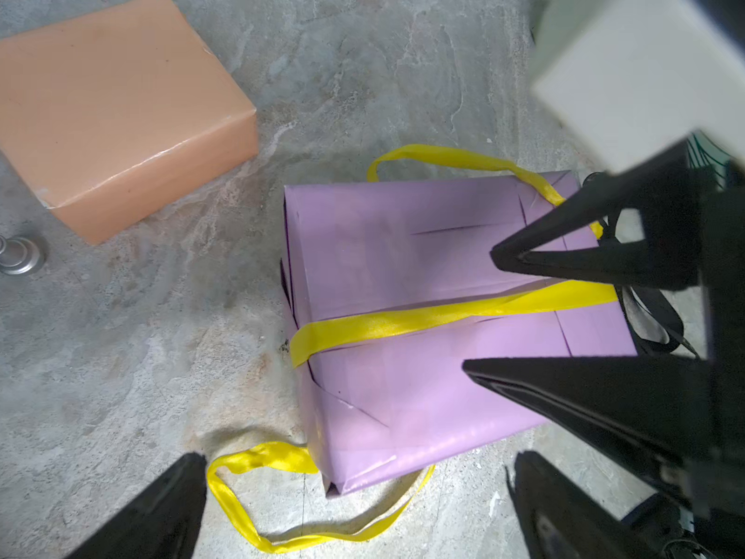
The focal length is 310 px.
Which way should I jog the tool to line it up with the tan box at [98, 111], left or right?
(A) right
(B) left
B
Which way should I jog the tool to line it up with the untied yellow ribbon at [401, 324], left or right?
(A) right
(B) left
A
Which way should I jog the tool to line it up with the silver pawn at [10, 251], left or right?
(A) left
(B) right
A
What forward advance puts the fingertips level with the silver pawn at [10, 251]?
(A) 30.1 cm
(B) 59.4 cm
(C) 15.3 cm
C
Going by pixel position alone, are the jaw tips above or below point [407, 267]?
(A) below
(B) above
A
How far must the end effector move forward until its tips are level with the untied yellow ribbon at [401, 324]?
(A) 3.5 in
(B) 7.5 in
A
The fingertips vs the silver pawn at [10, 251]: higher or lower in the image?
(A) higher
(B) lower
B
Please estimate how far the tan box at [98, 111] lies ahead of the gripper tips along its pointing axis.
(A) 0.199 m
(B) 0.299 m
A
